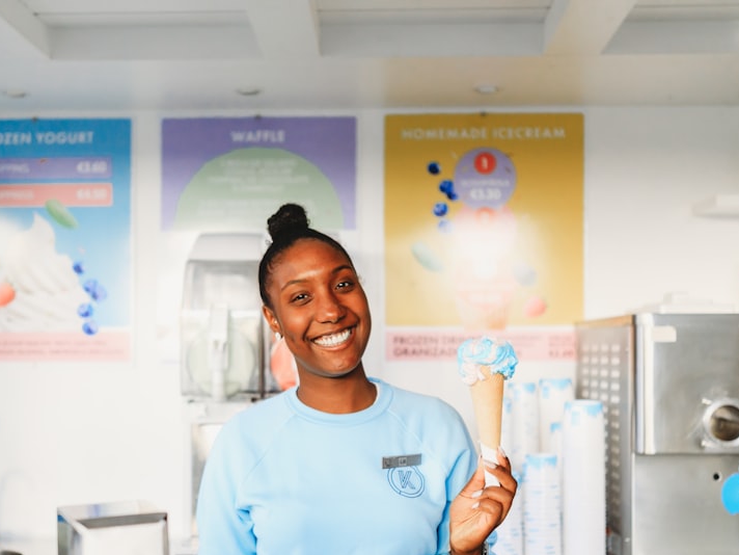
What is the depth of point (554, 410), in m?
2.830
